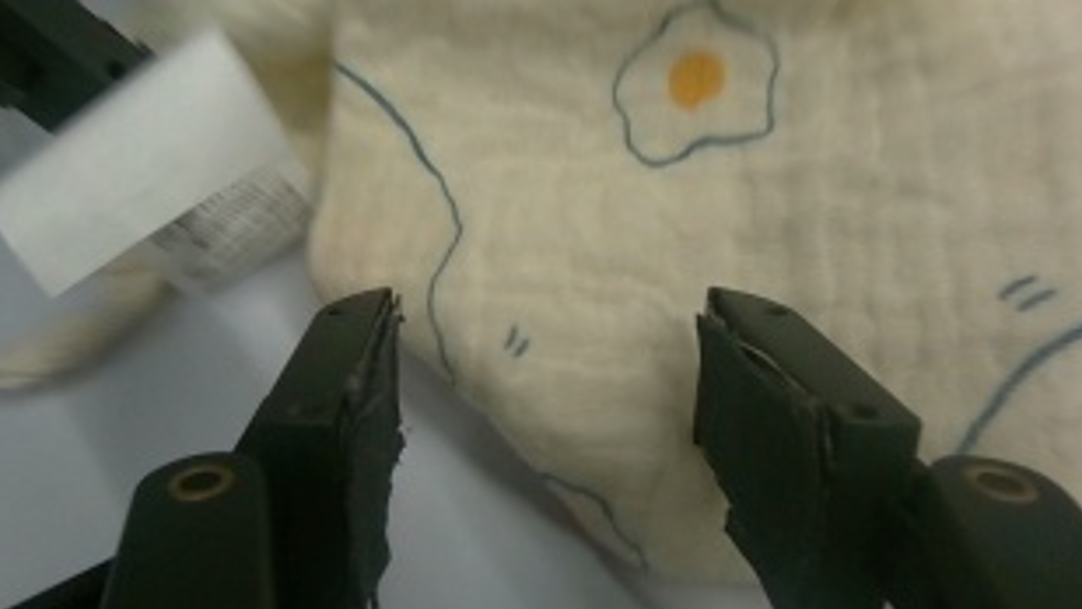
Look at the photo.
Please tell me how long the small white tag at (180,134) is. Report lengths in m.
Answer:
About 0.044 m.
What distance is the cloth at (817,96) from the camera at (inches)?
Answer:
About 4.7 in.
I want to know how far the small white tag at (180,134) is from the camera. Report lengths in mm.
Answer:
About 115 mm.
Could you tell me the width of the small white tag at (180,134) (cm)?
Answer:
About 2.0 cm.
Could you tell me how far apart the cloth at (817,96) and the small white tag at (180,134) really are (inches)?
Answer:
About 3.9 in.
